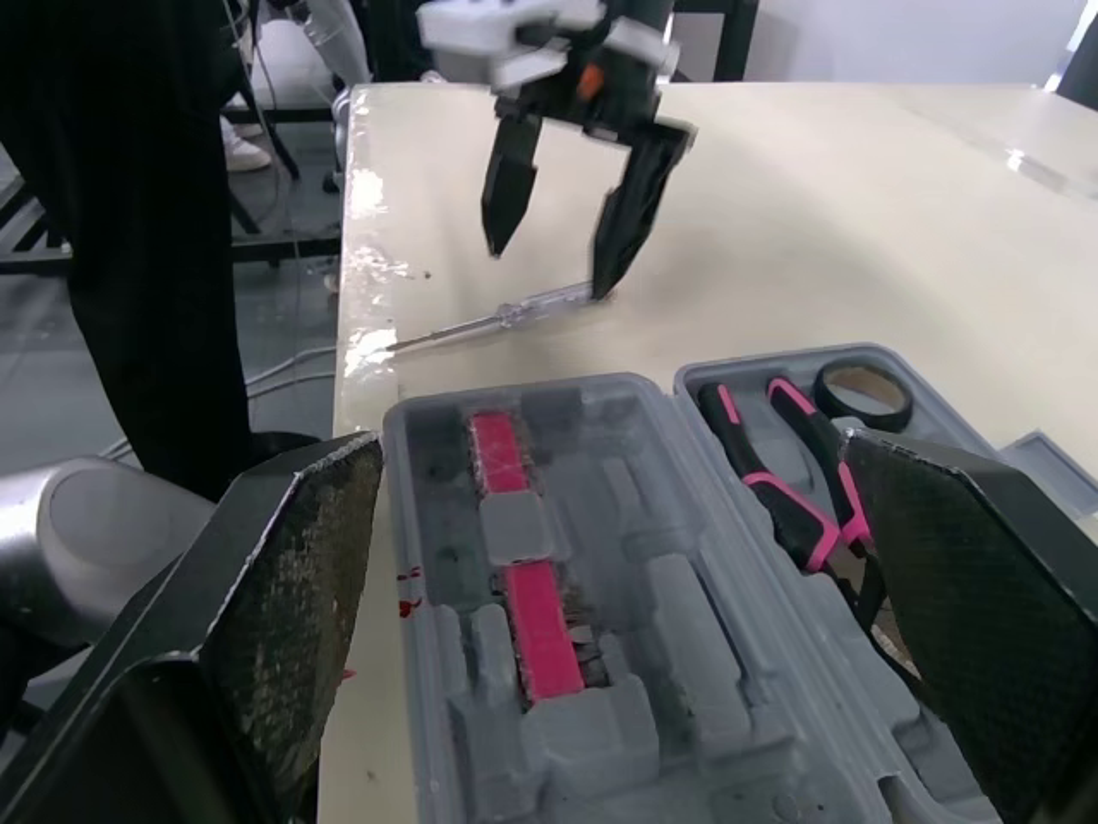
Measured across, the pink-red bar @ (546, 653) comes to 1.6 centimeters.
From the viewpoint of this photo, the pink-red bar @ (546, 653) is 20.5 centimeters away.
